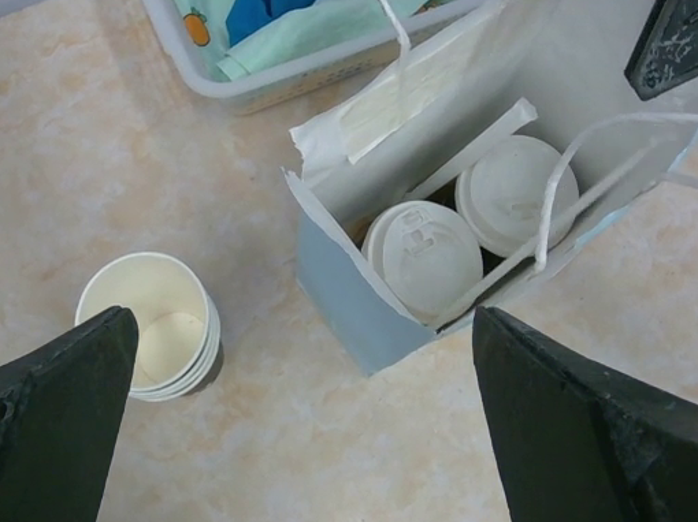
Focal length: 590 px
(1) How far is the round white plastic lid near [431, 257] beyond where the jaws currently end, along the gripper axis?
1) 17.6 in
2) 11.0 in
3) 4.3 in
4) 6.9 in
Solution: 4)
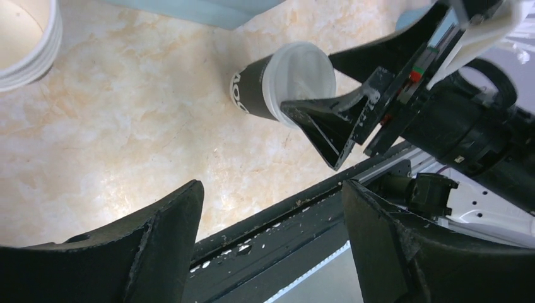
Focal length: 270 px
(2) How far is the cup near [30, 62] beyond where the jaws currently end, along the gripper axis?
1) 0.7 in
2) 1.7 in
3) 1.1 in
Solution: 2)
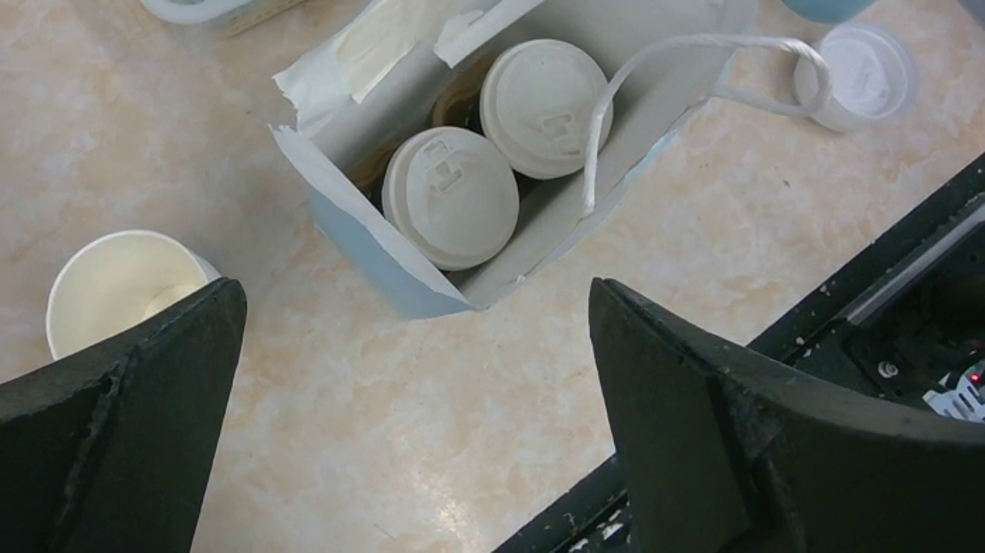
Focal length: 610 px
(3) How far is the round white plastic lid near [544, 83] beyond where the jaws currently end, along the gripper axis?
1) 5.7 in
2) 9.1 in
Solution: 2)
